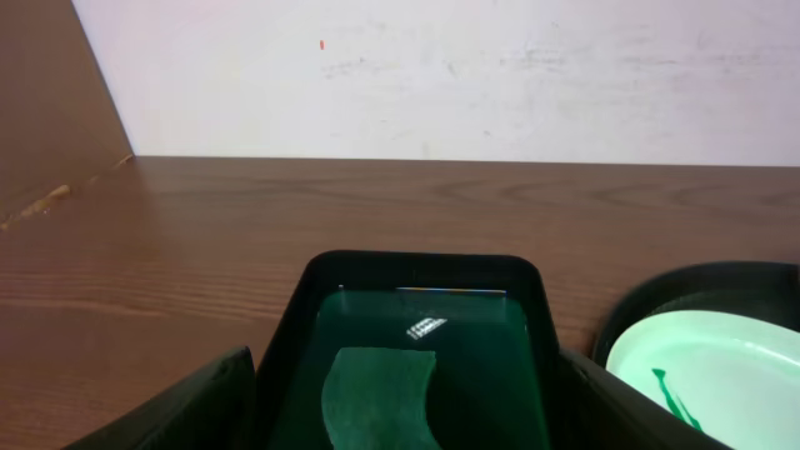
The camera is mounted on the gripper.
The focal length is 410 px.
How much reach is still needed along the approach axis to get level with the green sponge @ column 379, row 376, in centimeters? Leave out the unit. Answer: 13.3
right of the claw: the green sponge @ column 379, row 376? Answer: No
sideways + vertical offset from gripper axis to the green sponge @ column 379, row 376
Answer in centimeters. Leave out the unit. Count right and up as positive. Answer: [-1.6, -14.3]
